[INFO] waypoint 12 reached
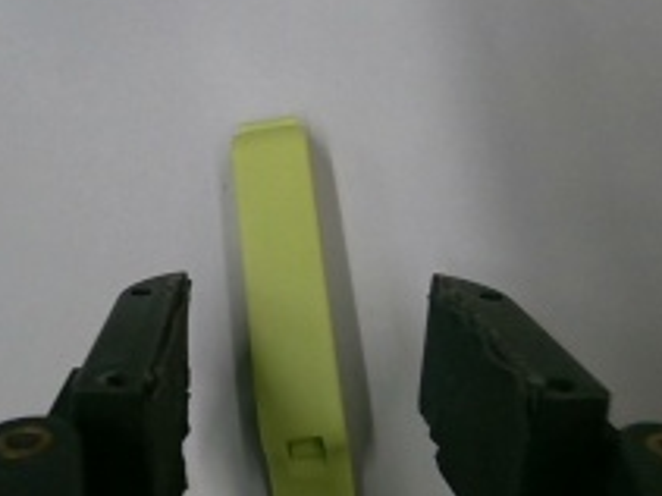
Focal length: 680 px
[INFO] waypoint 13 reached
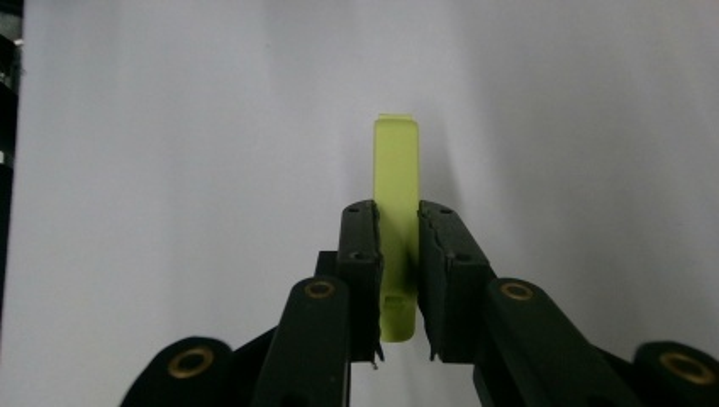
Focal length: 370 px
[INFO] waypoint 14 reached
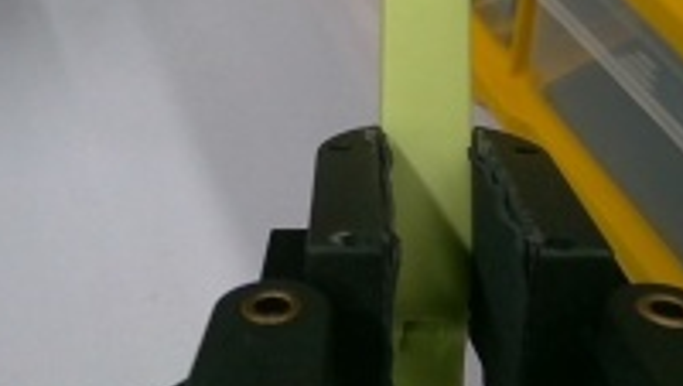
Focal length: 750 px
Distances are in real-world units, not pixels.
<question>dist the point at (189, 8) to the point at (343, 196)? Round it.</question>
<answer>Around 0.30 m.</answer>
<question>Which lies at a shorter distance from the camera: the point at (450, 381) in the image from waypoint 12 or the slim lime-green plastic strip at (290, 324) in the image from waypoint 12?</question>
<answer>Pretty sure it's the point at (450, 381) in the image from waypoint 12.</answer>
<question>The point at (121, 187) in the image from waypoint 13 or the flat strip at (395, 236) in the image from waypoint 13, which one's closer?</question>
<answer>The flat strip at (395, 236) in the image from waypoint 13.</answer>
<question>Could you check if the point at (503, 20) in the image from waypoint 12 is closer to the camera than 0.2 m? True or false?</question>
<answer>true</answer>
